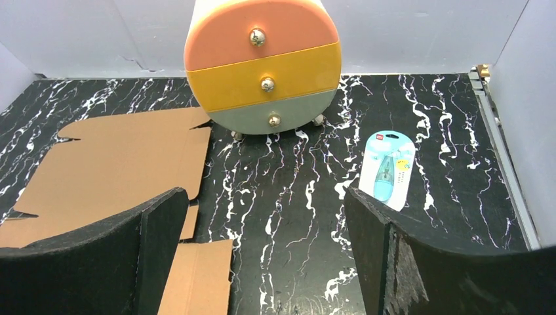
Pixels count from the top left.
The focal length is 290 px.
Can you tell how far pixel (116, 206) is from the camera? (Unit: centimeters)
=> 49.6
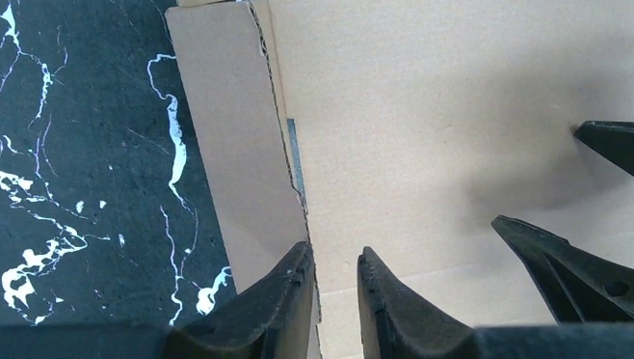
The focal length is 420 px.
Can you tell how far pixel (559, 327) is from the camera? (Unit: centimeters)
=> 3.2
